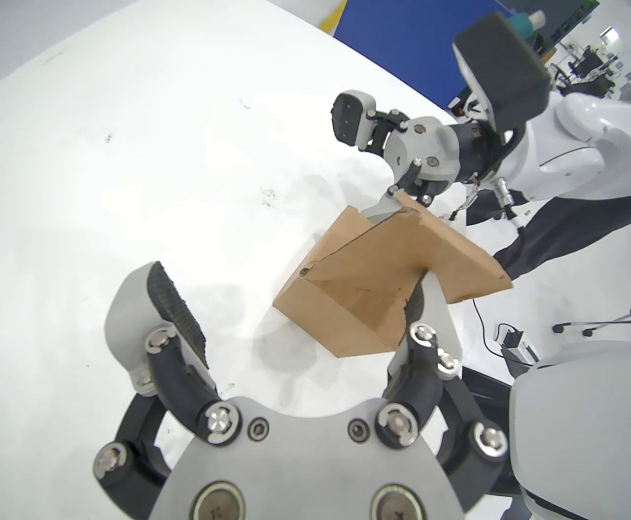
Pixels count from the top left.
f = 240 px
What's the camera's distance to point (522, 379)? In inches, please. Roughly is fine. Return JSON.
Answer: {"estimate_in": 12}
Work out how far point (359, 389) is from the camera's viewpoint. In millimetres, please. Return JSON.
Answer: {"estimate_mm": 221}
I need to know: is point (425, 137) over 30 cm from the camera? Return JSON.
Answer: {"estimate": false}
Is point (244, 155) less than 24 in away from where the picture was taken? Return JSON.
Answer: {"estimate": true}
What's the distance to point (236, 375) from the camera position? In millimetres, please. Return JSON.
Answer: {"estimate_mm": 191}
